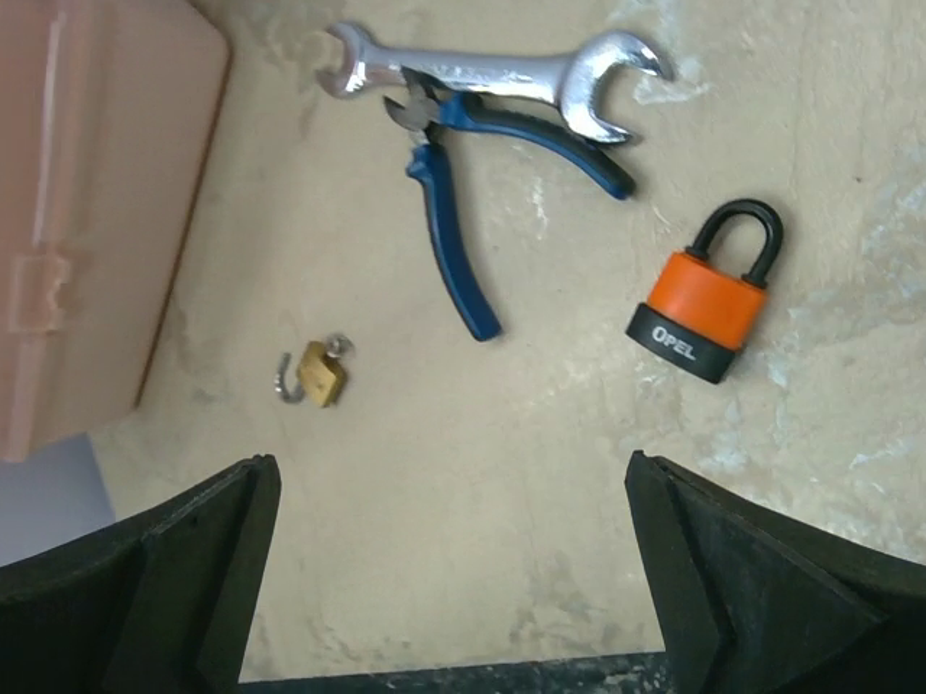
<question>If the robot grabbed at the view's centre and missed the padlock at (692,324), which way should the next attempt move, right or left?</question>
<answer>right</answer>
<question>To spot the padlock near the beginning of an edge-to-edge sweep of the photo, should the sweep begin at the right or left edge?</question>
<answer>right</answer>
